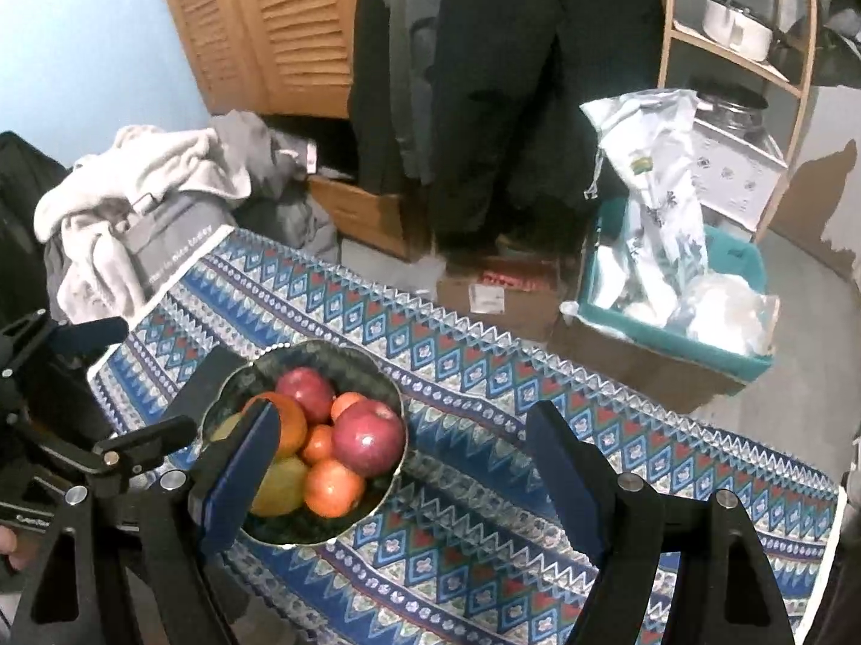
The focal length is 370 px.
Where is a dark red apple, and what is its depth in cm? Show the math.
Pixel: (367, 434)
Endpoints: (339, 416), (399, 460)
Size in pixels = sqrt((399 - 339)**2 + (460 - 416)**2) = 74 px
Actual size ~ 6.9 cm
Depth = focal length * actual size / size in pixels = 370 * 6.9 / 74 = 34.5 cm
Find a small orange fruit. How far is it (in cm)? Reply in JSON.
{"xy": [317, 450], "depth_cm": 35.2}
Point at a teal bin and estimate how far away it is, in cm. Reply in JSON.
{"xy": [676, 344], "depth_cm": 42.9}
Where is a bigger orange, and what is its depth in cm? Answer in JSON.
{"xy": [290, 412], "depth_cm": 33.5}
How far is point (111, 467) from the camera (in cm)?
10.3
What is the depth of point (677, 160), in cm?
43.4
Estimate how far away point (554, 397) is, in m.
0.376
